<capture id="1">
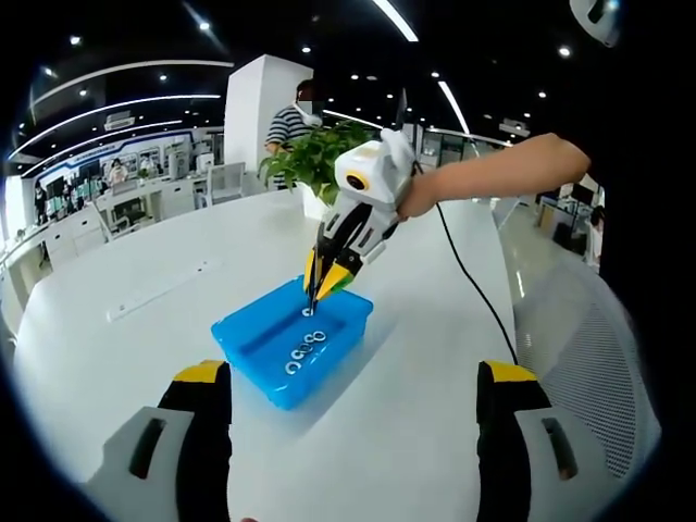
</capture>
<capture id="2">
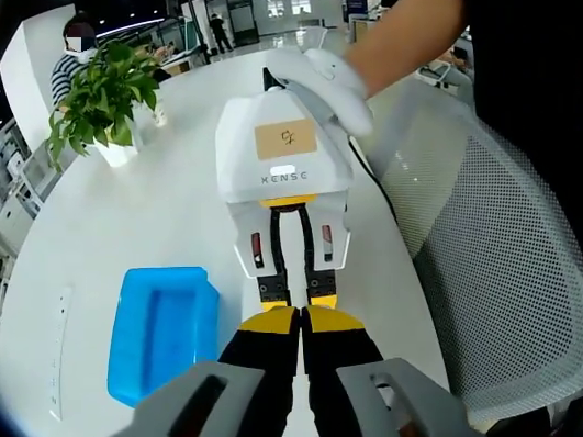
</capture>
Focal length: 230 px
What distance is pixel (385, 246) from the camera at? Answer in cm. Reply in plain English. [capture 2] The range from the camera to pixel (385, 246) is 26.8cm.
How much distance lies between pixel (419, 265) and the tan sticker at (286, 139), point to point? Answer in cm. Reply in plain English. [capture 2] The distance separating pixel (419, 265) and the tan sticker at (286, 139) is roughly 26.6cm.
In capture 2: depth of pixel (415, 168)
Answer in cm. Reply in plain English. From the lens, pixel (415, 168) is about 29.7cm away.
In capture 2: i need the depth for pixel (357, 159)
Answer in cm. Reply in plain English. Measured from the camera, pixel (357, 159) is 38.0cm away.
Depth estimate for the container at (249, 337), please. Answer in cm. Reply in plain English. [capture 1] The camera sees the container at (249, 337) at a depth of 26.4cm.
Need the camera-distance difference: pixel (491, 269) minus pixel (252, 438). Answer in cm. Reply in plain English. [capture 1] Seen from the camera, pixel (491, 269) lies further off than pixel (252, 438) by about 36.6cm.
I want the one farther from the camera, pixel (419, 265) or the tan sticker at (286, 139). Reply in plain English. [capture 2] Given pixel (419, 265) and the tan sticker at (286, 139), the farther one from the lens is pixel (419, 265).
